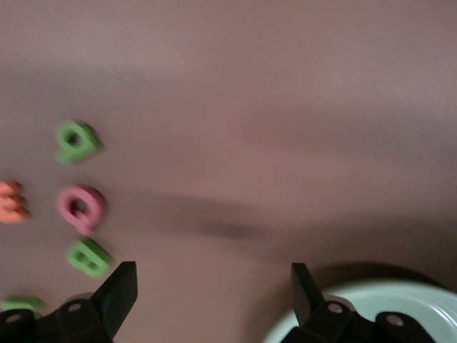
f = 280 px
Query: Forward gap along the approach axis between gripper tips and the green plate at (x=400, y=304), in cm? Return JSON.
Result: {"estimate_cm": 4.9}
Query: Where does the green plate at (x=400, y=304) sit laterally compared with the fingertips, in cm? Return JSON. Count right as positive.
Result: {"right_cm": 14.4}
